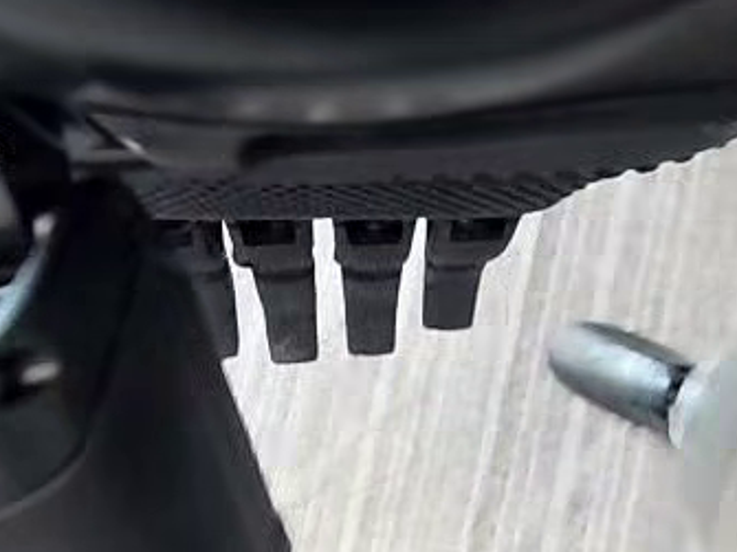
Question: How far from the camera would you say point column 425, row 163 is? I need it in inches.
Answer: 2.9 inches

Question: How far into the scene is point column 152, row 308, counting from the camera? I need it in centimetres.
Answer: 6.1 centimetres

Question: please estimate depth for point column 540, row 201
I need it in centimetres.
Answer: 9.1 centimetres

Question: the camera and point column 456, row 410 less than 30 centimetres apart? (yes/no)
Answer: No

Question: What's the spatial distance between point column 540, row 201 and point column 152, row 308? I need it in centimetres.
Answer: 5.5 centimetres

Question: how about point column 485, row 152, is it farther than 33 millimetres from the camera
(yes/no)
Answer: Yes

